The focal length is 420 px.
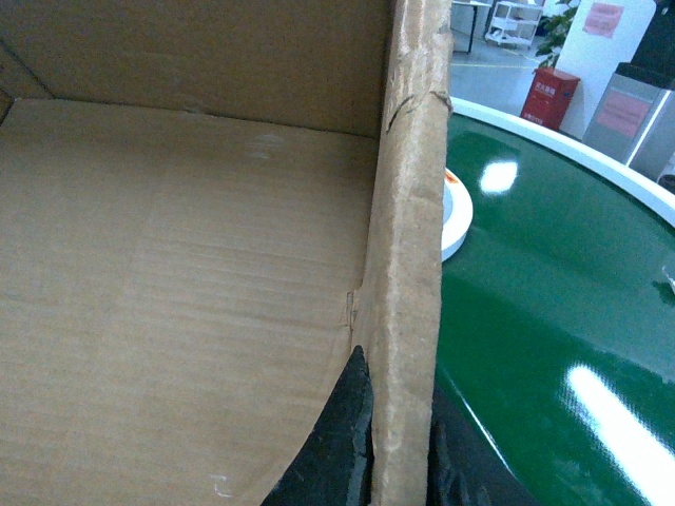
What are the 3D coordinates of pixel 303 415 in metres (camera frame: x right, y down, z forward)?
(-0.021, 0.085, 0.236)

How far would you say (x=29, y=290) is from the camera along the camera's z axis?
266 mm

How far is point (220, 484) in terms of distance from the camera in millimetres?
221

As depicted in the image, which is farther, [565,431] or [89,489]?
[565,431]

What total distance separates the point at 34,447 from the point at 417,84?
264 millimetres

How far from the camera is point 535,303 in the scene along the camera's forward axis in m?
0.692

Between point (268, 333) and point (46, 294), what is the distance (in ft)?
0.464

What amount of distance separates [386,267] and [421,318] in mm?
12

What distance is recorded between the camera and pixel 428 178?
0.278 ft

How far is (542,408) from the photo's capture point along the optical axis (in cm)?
52.7

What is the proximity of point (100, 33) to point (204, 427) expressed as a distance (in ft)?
0.773

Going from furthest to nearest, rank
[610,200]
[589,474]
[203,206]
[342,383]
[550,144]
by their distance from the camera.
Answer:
[550,144] > [610,200] > [589,474] > [203,206] > [342,383]

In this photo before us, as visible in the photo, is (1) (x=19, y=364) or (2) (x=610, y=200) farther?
(2) (x=610, y=200)

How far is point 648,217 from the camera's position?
3.238 feet

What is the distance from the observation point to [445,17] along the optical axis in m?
0.100

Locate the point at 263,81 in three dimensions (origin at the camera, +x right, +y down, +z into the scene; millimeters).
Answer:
(-49, -114, 268)

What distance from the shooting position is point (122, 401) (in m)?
0.238
